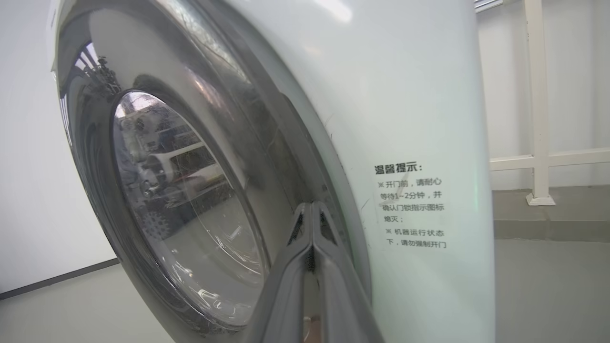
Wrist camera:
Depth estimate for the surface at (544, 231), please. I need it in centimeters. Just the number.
67.1
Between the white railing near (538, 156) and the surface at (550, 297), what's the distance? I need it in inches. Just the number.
16.4
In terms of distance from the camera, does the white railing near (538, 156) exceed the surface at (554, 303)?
yes
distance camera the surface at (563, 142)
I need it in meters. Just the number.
0.699
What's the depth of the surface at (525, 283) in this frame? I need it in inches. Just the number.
22.4
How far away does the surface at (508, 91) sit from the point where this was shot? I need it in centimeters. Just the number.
73.4
